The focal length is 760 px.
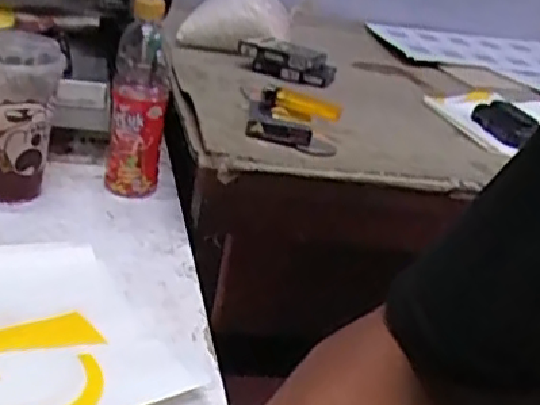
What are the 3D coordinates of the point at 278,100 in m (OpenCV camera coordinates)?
(0.007, -0.101, 0.769)

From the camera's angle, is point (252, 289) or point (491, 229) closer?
point (491, 229)

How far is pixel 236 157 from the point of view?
26.52 inches

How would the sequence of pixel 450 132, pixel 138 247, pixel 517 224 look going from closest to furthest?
pixel 517 224 < pixel 138 247 < pixel 450 132

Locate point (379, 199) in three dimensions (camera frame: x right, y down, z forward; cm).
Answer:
(10.0, -0.2, 72.5)

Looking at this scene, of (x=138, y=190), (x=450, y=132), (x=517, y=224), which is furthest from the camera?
(x=450, y=132)

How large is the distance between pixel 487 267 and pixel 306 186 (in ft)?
1.034

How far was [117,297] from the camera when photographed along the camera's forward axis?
0.598 metres

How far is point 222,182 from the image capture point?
2.208ft

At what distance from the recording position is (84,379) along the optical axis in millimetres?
465

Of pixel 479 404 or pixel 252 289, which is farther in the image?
pixel 252 289

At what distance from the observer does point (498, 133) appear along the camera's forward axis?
0.906 meters

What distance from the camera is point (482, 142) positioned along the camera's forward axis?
2.937ft

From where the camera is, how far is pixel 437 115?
964mm

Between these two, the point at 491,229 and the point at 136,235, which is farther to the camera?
the point at 136,235

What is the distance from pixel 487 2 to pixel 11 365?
119.9 centimetres

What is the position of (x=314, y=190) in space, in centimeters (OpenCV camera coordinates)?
(3.9, -1.1, 69.6)

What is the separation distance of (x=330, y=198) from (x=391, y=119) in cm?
25.6

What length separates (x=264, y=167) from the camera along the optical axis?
67.8 cm

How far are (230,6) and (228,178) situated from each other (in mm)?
481

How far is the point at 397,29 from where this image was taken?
1358 mm

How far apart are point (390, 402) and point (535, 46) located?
1175 millimetres

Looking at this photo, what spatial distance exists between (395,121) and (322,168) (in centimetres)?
25.5
